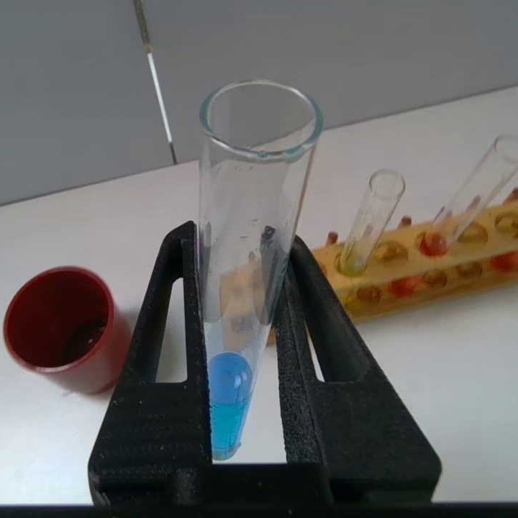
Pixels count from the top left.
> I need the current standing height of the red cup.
Approx. 9.2 cm
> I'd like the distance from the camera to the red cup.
Approx. 39.9 cm
